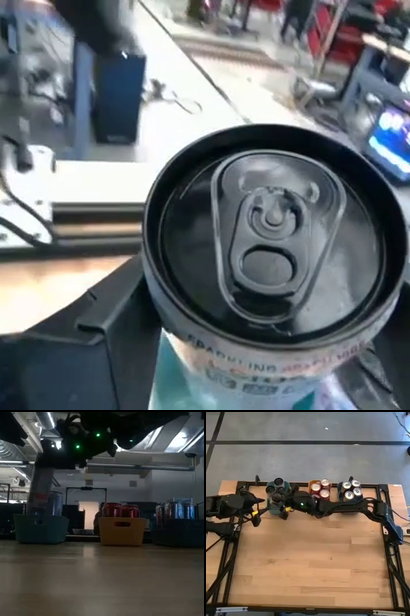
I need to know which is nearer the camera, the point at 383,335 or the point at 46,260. point at 383,335
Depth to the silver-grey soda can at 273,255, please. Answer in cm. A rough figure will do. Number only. 8
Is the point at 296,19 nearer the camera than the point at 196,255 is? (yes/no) no
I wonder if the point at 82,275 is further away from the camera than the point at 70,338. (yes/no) yes
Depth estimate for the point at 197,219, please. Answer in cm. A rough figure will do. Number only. 8
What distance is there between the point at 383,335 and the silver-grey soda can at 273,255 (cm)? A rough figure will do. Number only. 4
